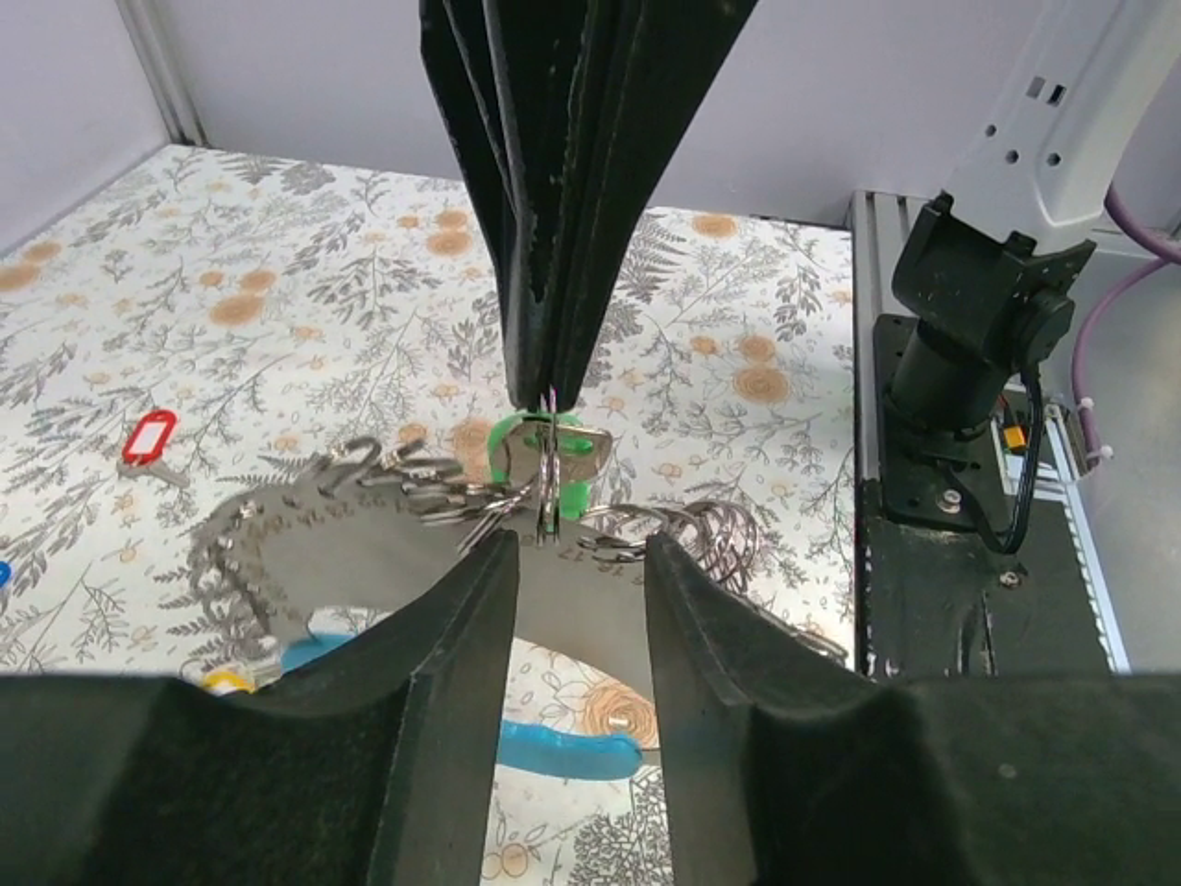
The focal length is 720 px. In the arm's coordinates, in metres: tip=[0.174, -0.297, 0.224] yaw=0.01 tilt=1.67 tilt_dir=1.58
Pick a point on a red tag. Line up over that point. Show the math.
Red tag: at (144, 443)
Going straight down, the gripper lands at: (577, 862)
Offset right in the picture ≈ -0.281 m
Offset up in the picture ≈ 0.238 m
Picture right, in the arm's axes = (cos(yaw), sin(yaw)) = (cos(0.01), sin(0.01)) = (1.000, 0.010)
Picture up, in the arm's axes = (-sin(yaw), cos(yaw)) = (-0.010, 1.000)
Move = offset right × picture right + offset up × picture up = -0.281 × (1.000, 0.010) + 0.238 × (-0.010, 1.000) = (-0.283, 0.235) m
New position = tip + move = (0.174, -0.297) + (-0.283, 0.235) = (-0.109, -0.062) m
Length of the move = √((-0.283)² + 0.235²) = 0.368 m
Lined up to begin with (within 0.02 m)? 0.368 ≥ 0.02, so no
